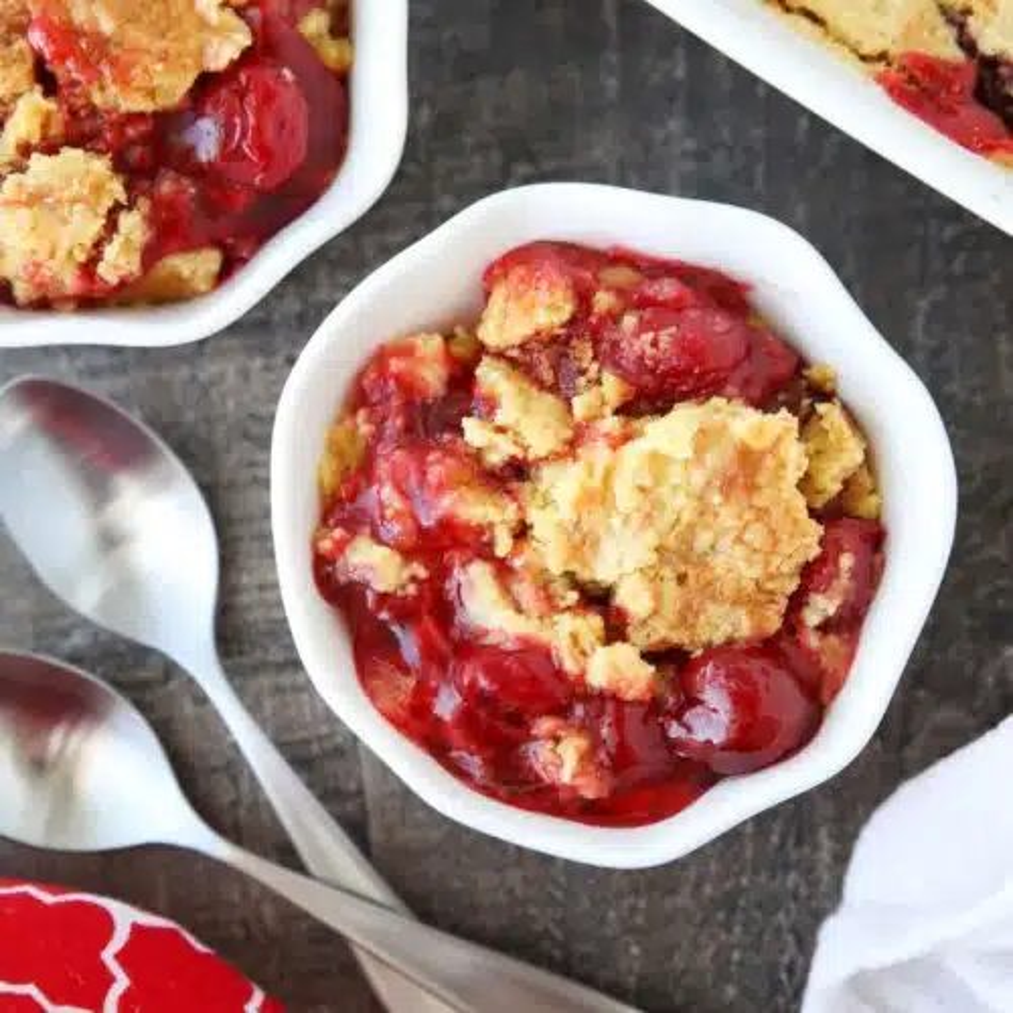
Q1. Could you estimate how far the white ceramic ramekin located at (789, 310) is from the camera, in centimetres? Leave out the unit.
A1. 39.8

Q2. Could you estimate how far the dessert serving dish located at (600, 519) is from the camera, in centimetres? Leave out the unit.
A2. 38.4

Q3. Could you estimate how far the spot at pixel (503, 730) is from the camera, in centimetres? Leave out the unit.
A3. 38.8

